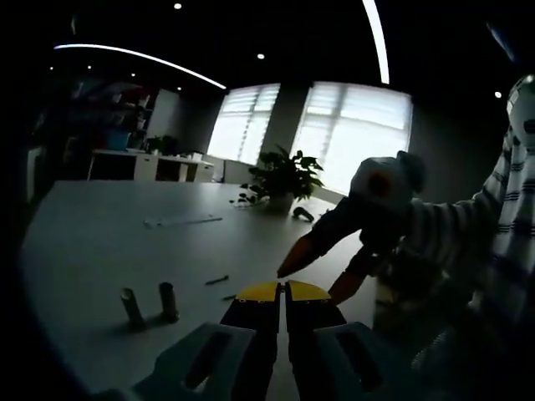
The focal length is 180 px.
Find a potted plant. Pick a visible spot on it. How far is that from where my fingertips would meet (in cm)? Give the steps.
Where the fingertips would meet: at (285, 287), depth ≈ 11.6 cm
Potted plant: at (285, 179), depth ≈ 93.8 cm
Ahead = object depth − fingertip depth = 93.8 − 11.6 = 82.2 cm
Right of the fingertips ≈ 2.5 cm
Down from the fingertips ≈ -19.1 cm
Distance = √(ahead² + right² + down²) = √(82.2² + 2.5² + (-19.1)²) = 84.4 cm
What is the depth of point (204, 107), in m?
4.20
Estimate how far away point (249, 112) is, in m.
3.38
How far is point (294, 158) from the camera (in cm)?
95.3
